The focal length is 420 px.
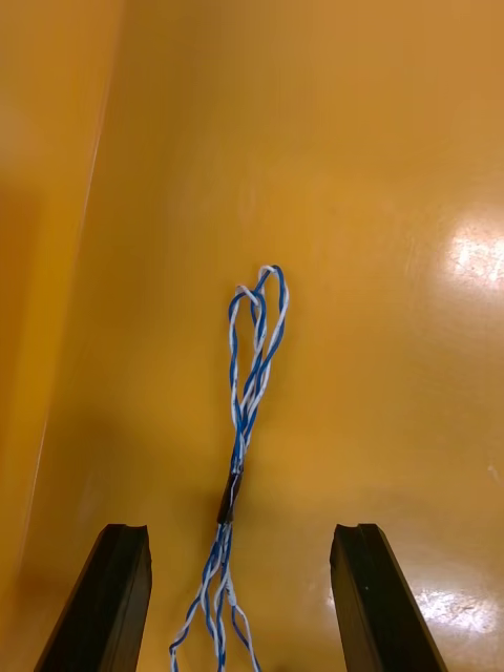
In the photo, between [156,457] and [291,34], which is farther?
[156,457]

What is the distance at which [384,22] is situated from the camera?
4.17 inches

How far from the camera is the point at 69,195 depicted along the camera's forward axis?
108 mm

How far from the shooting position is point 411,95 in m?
0.109

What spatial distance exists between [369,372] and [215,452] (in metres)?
0.052

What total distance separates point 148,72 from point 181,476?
0.114m

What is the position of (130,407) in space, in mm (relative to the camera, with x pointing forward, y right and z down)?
(124, -34, 22)

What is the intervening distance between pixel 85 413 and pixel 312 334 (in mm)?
71

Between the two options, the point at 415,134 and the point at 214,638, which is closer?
the point at 415,134

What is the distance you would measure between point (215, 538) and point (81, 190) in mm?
111

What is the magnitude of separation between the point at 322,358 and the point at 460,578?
0.298 feet

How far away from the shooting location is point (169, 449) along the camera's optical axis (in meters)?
0.127

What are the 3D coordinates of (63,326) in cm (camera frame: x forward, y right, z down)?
(11.8, -5.1, -0.3)

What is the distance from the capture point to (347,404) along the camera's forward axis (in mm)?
125

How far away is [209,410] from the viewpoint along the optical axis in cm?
12.4

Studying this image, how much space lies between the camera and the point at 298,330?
0.120 m

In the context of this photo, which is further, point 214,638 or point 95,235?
point 214,638

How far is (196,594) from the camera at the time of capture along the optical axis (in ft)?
0.445

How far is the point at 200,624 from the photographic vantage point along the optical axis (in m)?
0.138

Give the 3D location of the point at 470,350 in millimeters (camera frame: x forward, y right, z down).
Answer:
(123, 68, 4)

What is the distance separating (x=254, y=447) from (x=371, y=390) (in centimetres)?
3.9
